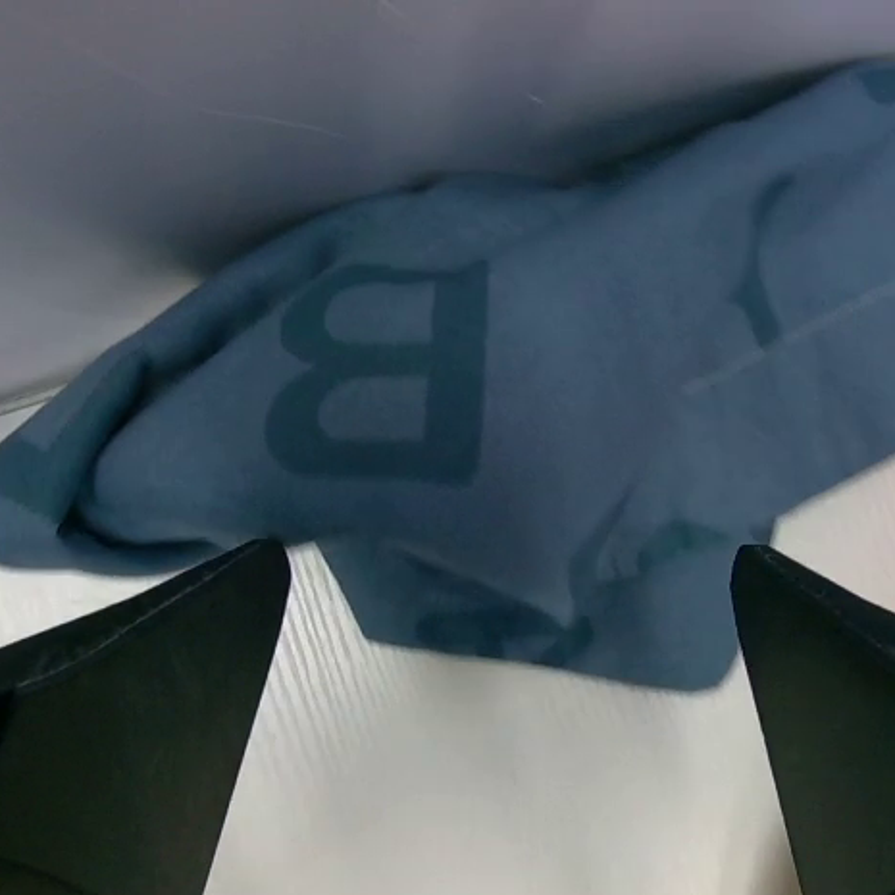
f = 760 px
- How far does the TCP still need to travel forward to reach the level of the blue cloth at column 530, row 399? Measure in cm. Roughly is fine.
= 5
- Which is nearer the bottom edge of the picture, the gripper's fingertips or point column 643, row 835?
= point column 643, row 835
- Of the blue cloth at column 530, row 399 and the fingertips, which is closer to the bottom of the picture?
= the fingertips
